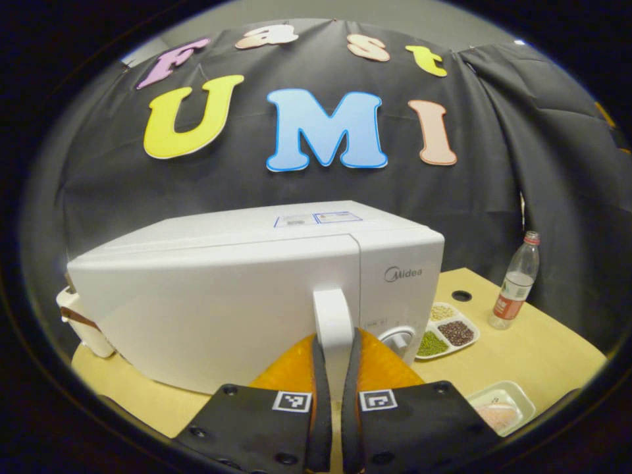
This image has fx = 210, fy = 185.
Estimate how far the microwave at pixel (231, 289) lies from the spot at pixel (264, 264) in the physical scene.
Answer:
roughly 3.4 centimeters
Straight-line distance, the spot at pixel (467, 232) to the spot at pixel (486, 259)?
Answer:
roughly 21.4 centimeters
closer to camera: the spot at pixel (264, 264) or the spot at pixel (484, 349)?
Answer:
the spot at pixel (264, 264)
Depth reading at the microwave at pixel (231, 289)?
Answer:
roughly 13.7 centimeters
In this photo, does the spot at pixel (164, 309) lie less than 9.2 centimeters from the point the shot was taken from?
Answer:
no
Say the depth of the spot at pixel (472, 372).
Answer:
roughly 20.9 centimeters
